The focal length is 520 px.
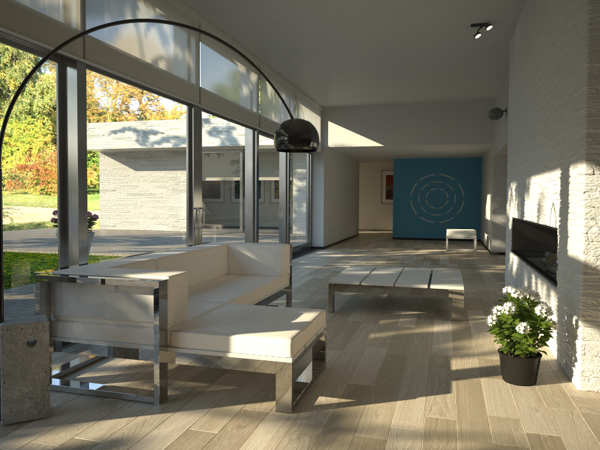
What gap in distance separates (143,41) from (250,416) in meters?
3.44

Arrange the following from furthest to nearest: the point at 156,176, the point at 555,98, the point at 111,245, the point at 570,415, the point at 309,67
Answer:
1. the point at 309,67
2. the point at 156,176
3. the point at 111,245
4. the point at 555,98
5. the point at 570,415

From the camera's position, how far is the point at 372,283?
4.79 m

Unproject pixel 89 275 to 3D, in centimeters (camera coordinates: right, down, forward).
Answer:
(-116, 32, 286)

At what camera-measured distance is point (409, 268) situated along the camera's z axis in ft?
19.0

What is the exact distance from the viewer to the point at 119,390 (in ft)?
9.14

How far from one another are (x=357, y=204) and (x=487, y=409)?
1297 cm

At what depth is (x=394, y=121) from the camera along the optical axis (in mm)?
10746

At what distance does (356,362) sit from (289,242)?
6.01 m

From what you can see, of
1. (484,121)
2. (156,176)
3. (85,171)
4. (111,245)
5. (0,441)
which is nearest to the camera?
(0,441)

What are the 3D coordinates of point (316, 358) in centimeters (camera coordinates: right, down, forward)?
(11, 89, 331)

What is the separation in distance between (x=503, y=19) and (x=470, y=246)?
23.5 ft

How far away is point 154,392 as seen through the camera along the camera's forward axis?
8.84 feet

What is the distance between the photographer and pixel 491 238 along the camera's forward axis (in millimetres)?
10469

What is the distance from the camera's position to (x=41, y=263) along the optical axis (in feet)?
12.1

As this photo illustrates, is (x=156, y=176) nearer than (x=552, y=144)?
No

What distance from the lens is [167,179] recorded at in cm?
515

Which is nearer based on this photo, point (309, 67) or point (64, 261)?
point (64, 261)

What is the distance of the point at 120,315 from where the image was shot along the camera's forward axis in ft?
9.29

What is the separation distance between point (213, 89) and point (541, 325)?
4368mm

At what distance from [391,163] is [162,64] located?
45.4ft

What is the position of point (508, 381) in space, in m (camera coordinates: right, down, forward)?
(1.22, 0.95, 3.03)

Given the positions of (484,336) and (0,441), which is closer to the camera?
(0,441)
